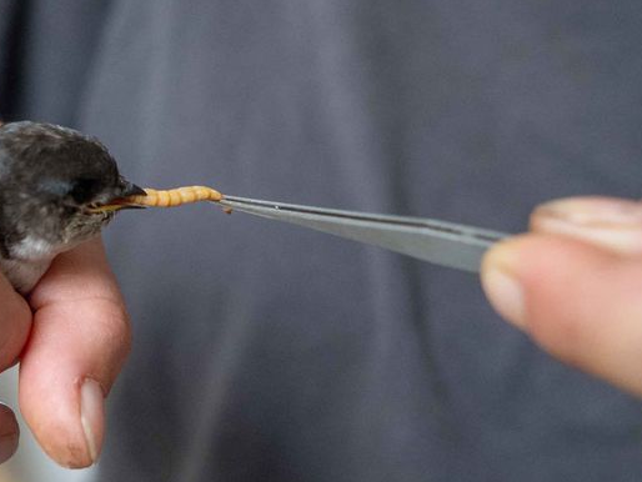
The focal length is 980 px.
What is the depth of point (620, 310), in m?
0.13
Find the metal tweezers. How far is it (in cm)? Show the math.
Location: (384, 231)
Opposite edges: (219, 201), (503, 237)
Apparent size = √((503 − 219)² + (237 − 201)²) = 286 px
True size ≈ 4.8 cm
Depth = focal length × true size ÷ apparent size = 980 × 4.8 ÷ 286 = 16.4 cm
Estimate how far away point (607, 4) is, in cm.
25.7
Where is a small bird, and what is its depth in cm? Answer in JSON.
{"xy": [21, 239], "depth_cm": 18.2}
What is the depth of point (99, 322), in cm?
18.1
